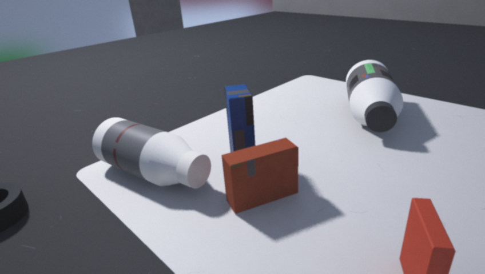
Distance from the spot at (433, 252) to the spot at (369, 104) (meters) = 0.216
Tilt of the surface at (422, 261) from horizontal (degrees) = 90
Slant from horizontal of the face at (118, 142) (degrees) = 48
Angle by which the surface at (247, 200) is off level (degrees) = 90
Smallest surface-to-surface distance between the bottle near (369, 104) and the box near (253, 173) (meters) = 0.110
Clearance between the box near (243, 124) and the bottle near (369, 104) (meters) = 0.121
